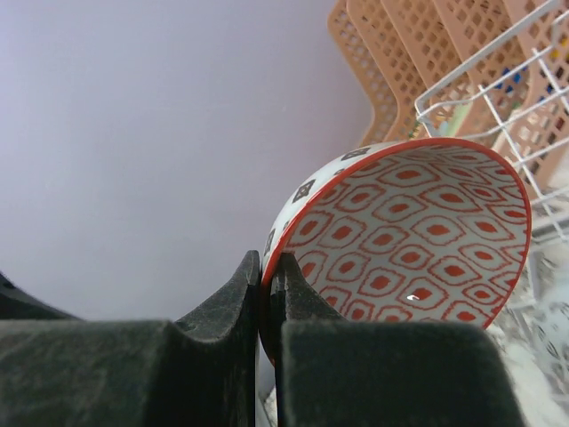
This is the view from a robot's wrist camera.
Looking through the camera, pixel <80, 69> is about 52.5 centimetres away.
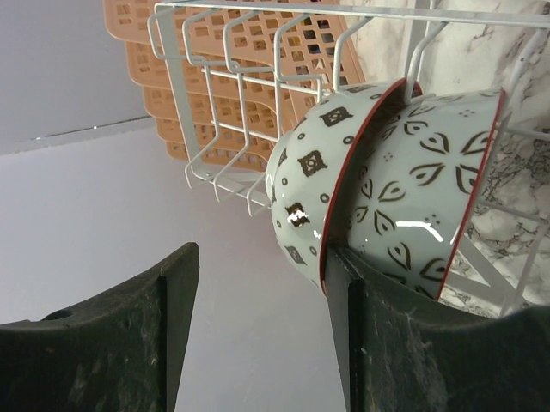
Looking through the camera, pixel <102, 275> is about 60.6 centimetres away.
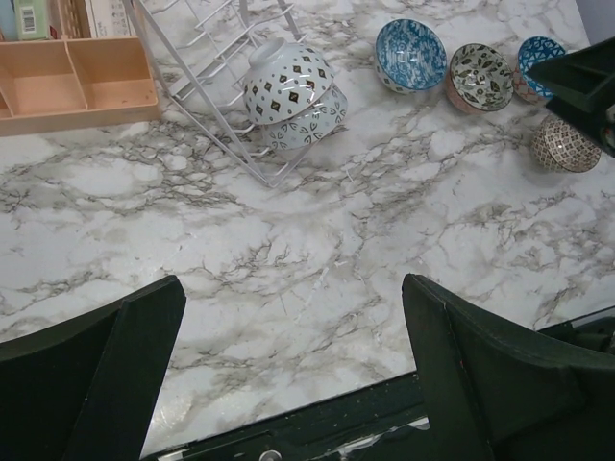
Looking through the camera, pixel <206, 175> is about 52.0 centimetres away.
